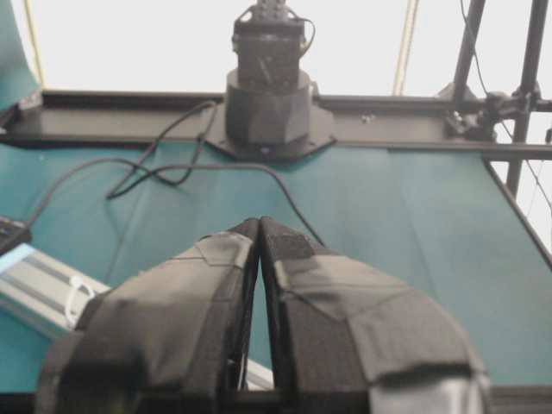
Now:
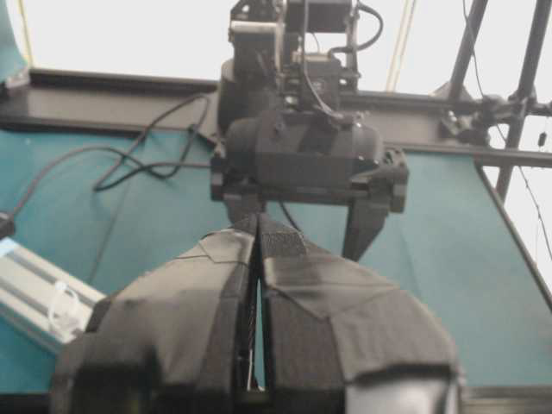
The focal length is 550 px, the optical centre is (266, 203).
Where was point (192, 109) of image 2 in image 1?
[200, 120]
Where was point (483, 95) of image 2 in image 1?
[487, 93]
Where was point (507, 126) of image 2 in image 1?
[513, 122]
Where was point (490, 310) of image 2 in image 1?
[504, 294]
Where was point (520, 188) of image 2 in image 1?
[529, 181]
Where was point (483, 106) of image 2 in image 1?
[487, 103]
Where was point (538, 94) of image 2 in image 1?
[542, 90]
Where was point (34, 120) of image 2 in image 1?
[47, 137]
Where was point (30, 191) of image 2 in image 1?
[45, 201]
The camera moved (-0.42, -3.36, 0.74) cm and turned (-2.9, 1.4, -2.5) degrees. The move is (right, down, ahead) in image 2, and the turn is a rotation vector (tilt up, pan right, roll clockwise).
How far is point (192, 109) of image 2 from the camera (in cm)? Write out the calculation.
In image 1: (200, 120)
Lens distortion: small
With the camera's turn undone = (200, 120) rotated by (2.9, -1.4, 2.5) degrees = (190, 88)
Shift in y = 88 − 109 = -21 px
Pixels from centre = 88 − 203 = -115 px
Depth = (focal length × move down − pixels from centre × move ahead) ÷ shift = (550 × (-3.36) − (-115) × 0.74) ÷ (-21) = (-1848 − (-85.1)) ÷ (-21) = -1762.9 ÷ (-21) = 83.9 cm
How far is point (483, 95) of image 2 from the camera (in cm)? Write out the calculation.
In image 1: (487, 93)
Lens distortion: small
With the camera's turn undone = (487, 93) rotated by (2.9, -1.4, 2.5) degrees = (479, 74)
Shift in y = 74 − 95 = -21 px
Pixels from centre = 74 − 203 = -129 px
Depth = (focal length × move down − pixels from centre × move ahead) ÷ shift = (550 × (-3.36) − (-129) × 0.74) ÷ (-21) = (-1848 − (-95.46)) ÷ (-21) = -1752.54 ÷ (-21) = 83.5 cm
